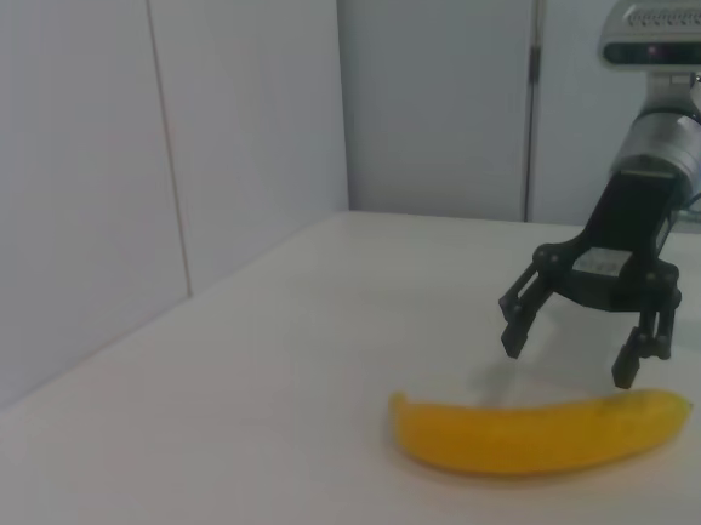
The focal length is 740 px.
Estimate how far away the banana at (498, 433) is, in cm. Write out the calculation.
Actual span: about 17.2 cm
Edges: (396, 435), (680, 431)
Apparent span = sqrt((680 - 396)^2 + (435 - 431)^2) = 284 px
Depth = focal length * actual span / apparent span = 740 * 17.2 / 284 = 44.8 cm
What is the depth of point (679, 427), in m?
0.455
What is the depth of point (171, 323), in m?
0.644
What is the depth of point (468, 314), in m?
0.644
